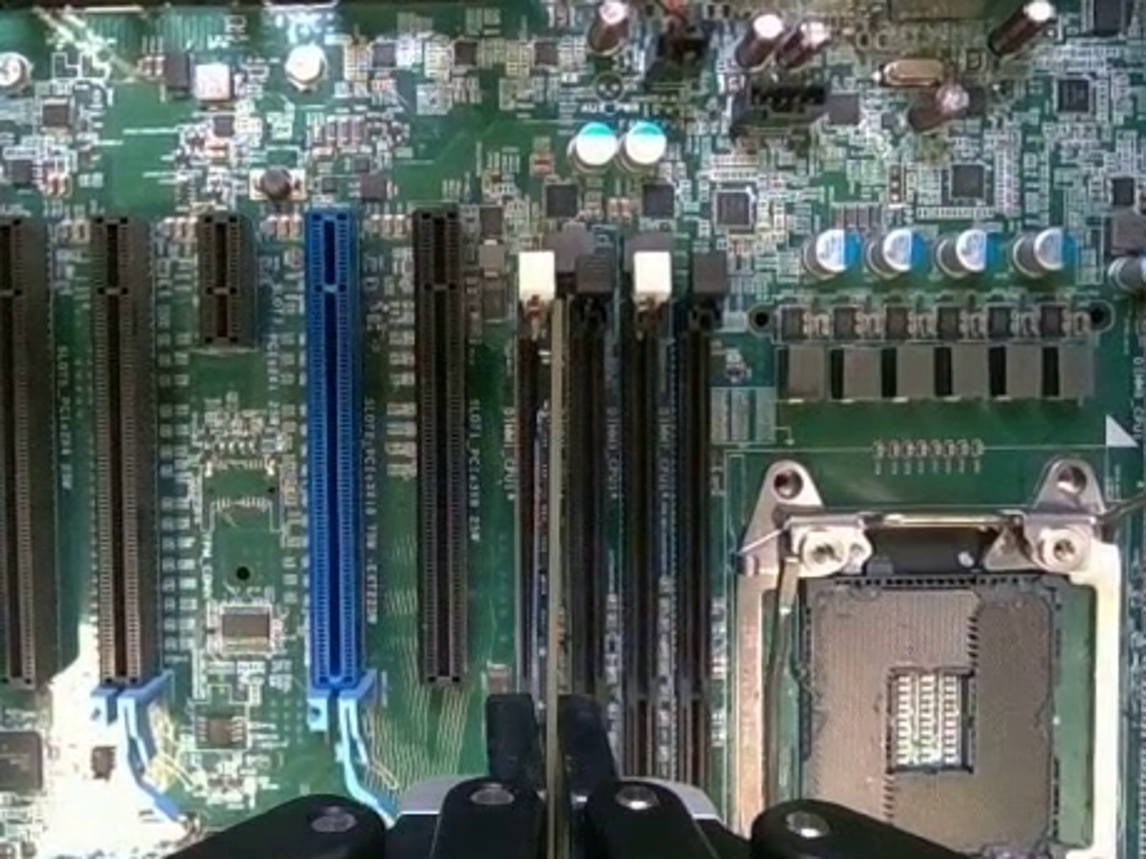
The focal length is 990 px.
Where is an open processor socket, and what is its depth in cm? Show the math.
Position in the image: (940, 692)
Opposite edges: (737, 684), (1119, 684)
Size in the image = 1119 - 737 = 382 px
Real size: about 7.6 cm
Depth = focal length * real size / size in the image = 990 * 7.6 / 382 = 19.7 cm
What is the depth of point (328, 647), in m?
0.19
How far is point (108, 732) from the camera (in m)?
0.20
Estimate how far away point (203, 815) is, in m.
0.20
